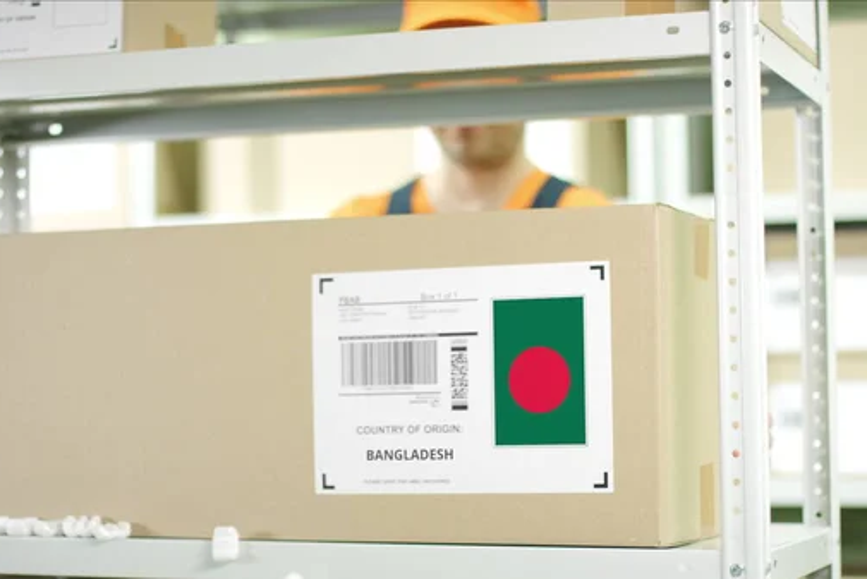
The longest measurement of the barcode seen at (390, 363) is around 0.07 m.
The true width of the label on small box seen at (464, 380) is 0.21 m.
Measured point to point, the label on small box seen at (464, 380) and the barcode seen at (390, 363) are 0.06 m apart.
